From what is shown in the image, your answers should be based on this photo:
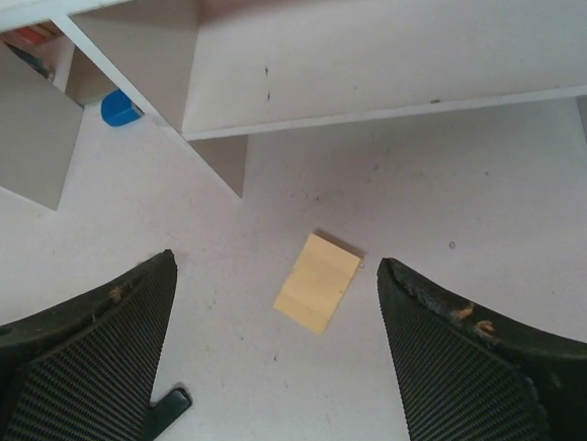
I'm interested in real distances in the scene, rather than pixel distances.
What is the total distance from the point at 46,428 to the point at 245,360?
0.30 m

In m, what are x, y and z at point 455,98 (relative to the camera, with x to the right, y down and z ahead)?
(0.101, -0.076, 0.252)

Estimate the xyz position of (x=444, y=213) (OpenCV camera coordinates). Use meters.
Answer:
(0.131, -0.006, 0.351)

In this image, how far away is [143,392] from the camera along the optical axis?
0.11 metres

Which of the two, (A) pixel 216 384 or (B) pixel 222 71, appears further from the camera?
(A) pixel 216 384

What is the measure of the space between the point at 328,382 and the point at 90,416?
0.894ft

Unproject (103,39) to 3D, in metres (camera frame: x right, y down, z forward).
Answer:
(-0.108, -0.103, 0.222)

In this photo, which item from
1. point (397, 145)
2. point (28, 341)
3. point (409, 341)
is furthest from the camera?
point (397, 145)

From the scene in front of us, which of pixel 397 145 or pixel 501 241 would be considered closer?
pixel 501 241

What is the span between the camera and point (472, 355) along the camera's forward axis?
0.08 metres

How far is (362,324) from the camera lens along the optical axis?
13.29 inches

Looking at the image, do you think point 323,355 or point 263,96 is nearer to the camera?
point 263,96

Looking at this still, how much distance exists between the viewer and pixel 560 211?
327mm

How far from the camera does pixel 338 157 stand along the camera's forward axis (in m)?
0.40

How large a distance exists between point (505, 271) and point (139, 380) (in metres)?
0.30

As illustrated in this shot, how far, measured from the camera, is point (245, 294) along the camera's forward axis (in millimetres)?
374

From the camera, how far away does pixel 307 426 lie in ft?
1.05

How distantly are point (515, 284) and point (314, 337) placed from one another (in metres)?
0.17

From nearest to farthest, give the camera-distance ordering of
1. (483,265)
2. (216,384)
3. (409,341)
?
(409,341)
(483,265)
(216,384)

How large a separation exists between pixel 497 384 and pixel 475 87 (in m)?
0.23

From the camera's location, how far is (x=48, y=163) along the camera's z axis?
0.47 metres

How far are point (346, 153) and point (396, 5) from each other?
0.467ft

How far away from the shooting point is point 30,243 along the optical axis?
46.9cm
